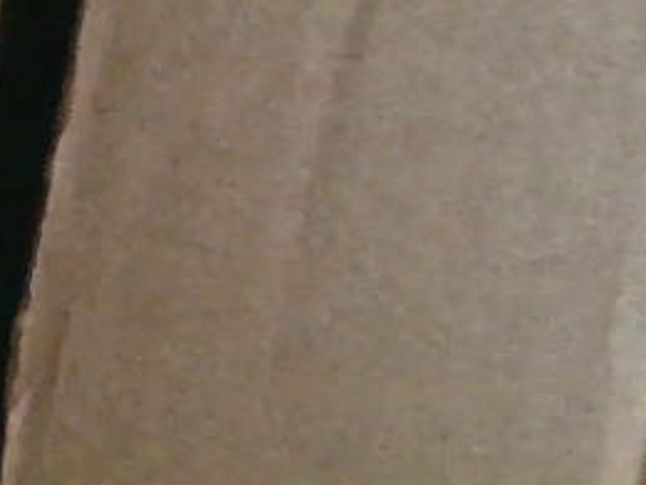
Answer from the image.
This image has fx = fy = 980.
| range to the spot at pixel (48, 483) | 2.1 inches |
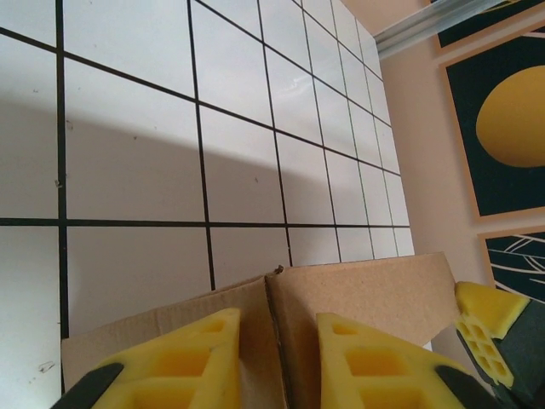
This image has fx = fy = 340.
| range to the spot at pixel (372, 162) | 21.7 inches |
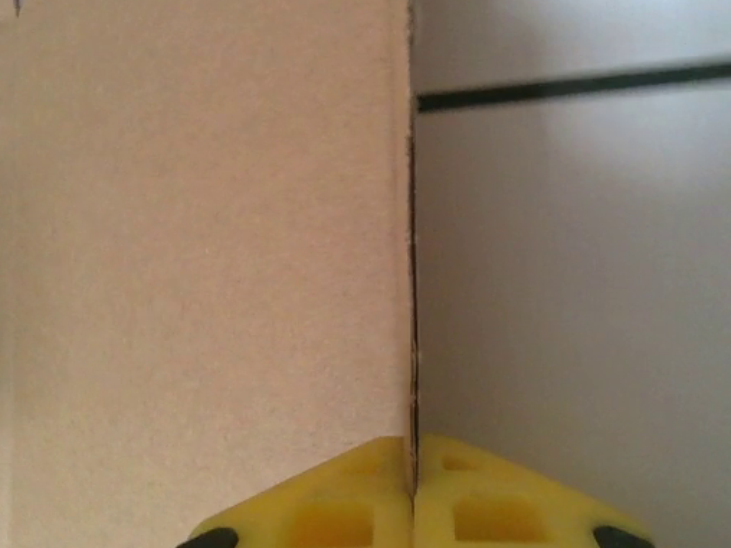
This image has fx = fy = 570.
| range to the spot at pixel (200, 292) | 5.4 inches |
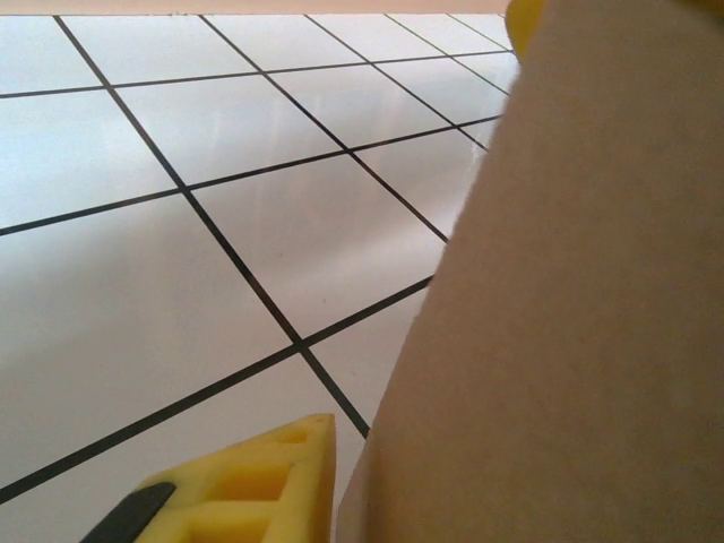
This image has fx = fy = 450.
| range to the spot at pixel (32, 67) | 9.8 inches |
